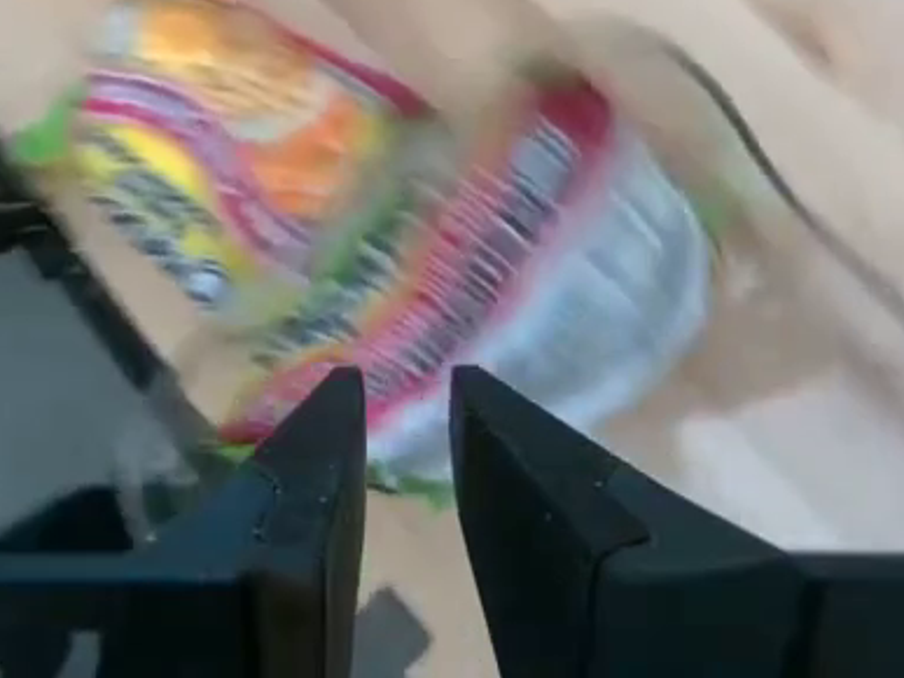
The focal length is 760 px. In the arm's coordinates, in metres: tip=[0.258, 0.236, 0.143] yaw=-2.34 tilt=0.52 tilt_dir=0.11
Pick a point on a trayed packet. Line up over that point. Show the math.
Trayed packet: at (538, 284)
Where the gripper would land: (513, 334)
Error right in the image ~ 0.005 m
Error up in the image ~ 0.012 m
Image right, in the arm's axes = (cos(yaw), sin(yaw)) = (cos(-2.34), sin(-2.34)) = (-0.696, -0.718)
Image up, in the arm's axes = (-sin(yaw), cos(yaw)) = (0.718, -0.696)
Move = error right * image right + error up * image up = 0.005 * (-0.696, -0.718) + 0.012 * (0.718, -0.696) = (0.005, -0.012) m
New position = tip + move = (0.258, 0.236) + (0.005, -0.012) = (0.263, 0.224) m
Length of the move = sqrt(0.005**2 + (-0.012)**2) = 0.013 m
Lined up before moving (within 0.02 m)? 0.013 < 0.02, so yes
